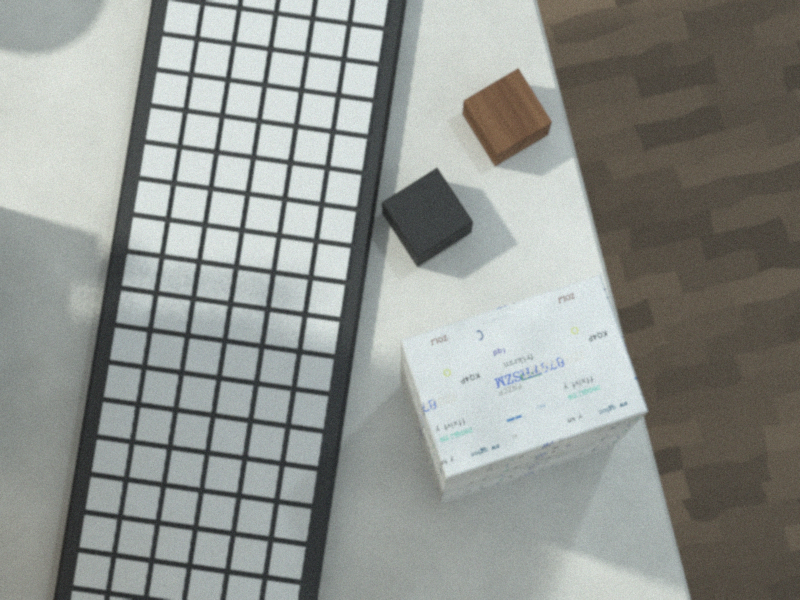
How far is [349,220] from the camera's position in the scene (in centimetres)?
128.5

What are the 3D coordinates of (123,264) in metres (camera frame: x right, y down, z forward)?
(-0.140, -0.018, 1.285)

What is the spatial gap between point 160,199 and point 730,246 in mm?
848

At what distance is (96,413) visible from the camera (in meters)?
1.274

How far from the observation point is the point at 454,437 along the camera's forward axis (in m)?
1.106

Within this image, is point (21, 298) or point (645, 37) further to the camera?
point (645, 37)

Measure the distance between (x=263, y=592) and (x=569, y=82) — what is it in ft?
2.904

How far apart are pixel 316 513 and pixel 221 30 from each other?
25.2 cm

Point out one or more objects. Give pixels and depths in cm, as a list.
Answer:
- keyboard (232, 301): 128.2 cm

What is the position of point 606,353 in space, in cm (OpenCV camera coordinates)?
(9.0, 2.3, 111.1)

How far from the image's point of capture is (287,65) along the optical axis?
1297 millimetres

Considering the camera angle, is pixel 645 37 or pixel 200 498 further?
pixel 645 37

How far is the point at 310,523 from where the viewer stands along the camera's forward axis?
126.6cm

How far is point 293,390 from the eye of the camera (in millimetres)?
1276

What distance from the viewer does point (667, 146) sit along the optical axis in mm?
2052

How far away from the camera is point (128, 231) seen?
1288 millimetres

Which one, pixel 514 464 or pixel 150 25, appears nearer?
pixel 514 464

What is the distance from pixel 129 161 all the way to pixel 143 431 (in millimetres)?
139
